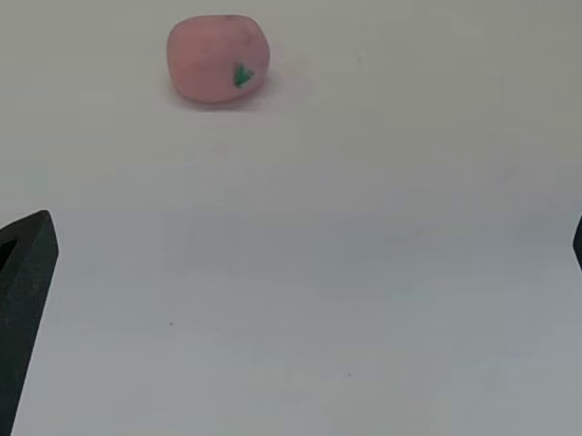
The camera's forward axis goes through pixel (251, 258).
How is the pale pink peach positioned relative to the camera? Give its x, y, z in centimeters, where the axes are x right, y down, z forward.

(-2.2, -12.5, 39.9)

